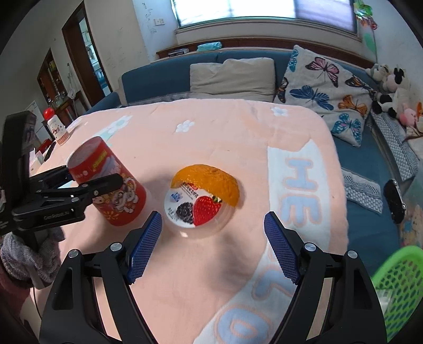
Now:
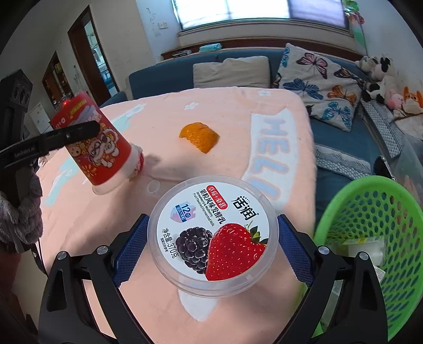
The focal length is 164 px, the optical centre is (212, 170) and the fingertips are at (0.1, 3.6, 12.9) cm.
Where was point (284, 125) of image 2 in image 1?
[311, 170]
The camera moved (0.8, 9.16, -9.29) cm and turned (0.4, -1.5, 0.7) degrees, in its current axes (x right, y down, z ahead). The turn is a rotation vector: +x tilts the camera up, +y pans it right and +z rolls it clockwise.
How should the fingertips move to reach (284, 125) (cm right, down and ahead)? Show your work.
Match in image 1: (311, 170)
Lens distortion: too large to triangulate
Estimated depth ≈ 30.1 cm
Right of the camera ≈ 14.5 cm
Down from the camera ≈ -9.2 cm
Offset = (right, down, depth) - fingertips = (14.5, -9.2, 30.1) - (0.1, 3.6, 12.9) = (14.4, -12.8, 17.2) cm
If I closed now, would that point be between the fingertips? no
